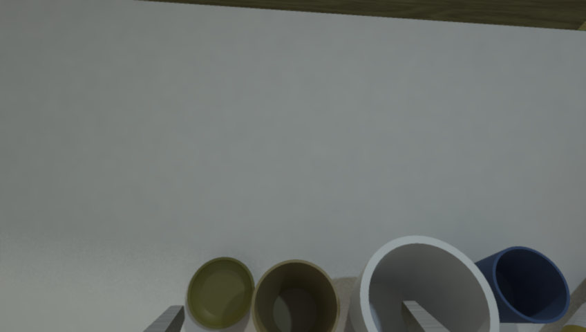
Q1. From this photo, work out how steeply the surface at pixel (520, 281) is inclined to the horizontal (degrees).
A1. 88 degrees.

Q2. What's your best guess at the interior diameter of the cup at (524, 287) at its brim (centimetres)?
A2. 4.8 centimeters.

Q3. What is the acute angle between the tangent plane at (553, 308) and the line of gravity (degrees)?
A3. 1 degree.

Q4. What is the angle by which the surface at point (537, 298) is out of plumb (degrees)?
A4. 2 degrees.

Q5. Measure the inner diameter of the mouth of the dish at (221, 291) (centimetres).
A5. 5.3 centimeters.

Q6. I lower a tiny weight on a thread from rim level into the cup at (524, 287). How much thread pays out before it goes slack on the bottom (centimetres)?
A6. 5.5 centimeters.

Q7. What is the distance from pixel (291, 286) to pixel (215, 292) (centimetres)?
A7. 6.8 centimeters.

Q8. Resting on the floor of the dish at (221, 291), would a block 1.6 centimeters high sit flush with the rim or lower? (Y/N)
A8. N.

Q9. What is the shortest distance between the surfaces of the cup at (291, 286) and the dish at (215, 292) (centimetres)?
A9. 1.6 centimeters.

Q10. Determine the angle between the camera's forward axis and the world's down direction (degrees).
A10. 28 degrees.

